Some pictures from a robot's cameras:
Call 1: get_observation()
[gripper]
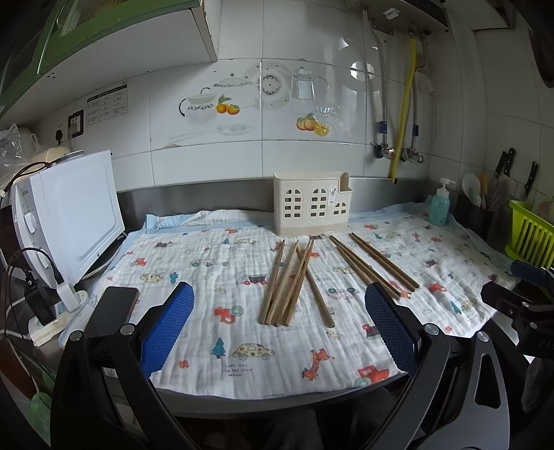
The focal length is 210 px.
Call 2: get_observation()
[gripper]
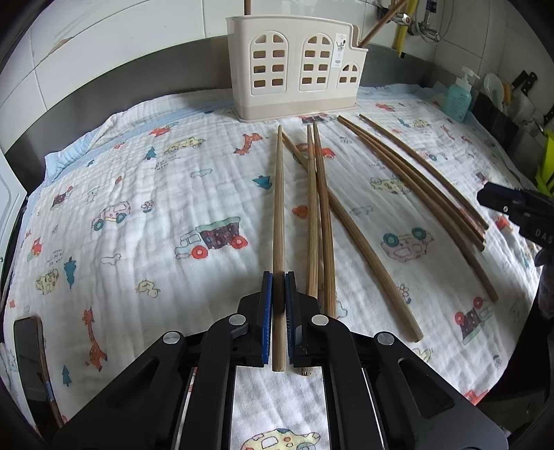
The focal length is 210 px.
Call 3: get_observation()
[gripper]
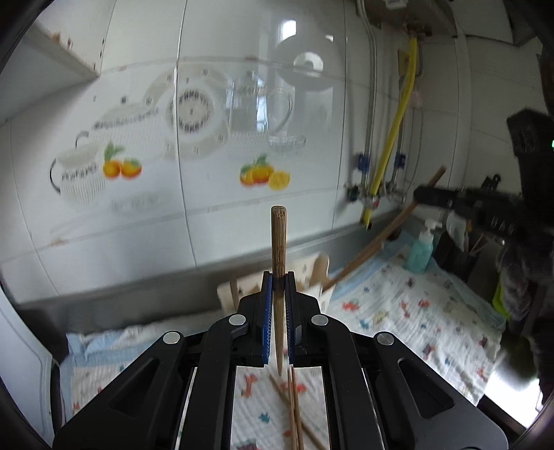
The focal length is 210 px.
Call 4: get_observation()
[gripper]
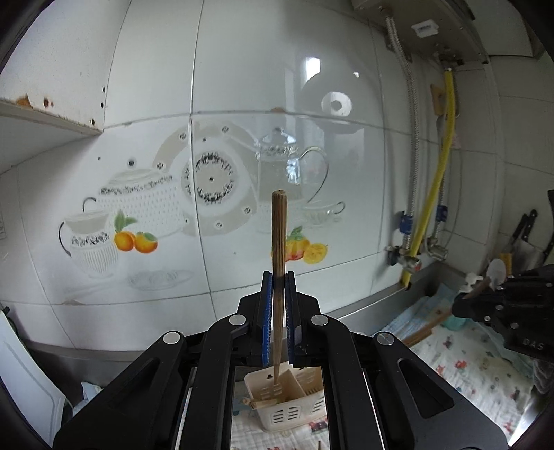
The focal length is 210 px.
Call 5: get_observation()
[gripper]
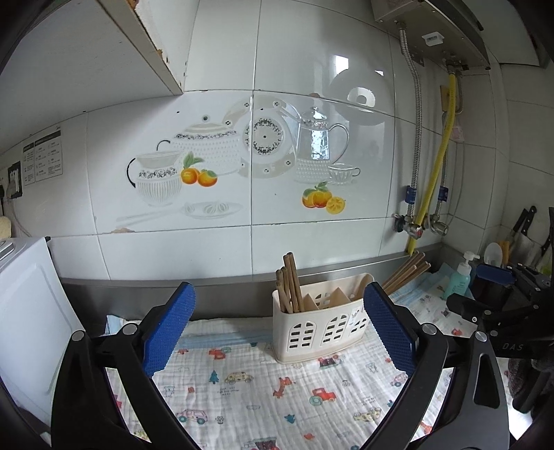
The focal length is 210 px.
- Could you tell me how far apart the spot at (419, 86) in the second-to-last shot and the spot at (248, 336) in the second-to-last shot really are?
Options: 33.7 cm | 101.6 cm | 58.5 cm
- 58.5 cm
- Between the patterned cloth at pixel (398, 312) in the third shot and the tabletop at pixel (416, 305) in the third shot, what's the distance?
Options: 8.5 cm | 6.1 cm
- 6.1 cm
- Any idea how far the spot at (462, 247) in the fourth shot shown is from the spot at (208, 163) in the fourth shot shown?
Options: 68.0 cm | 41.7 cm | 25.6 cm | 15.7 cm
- 68.0 cm
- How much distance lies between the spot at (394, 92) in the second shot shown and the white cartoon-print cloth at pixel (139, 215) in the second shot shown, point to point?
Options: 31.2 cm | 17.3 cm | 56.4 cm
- 56.4 cm
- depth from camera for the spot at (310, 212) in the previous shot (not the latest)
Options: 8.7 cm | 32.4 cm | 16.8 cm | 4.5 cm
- 32.4 cm
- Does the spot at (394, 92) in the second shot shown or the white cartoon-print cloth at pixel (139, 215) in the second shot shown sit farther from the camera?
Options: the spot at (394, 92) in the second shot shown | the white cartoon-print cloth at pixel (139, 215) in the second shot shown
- the spot at (394, 92) in the second shot shown
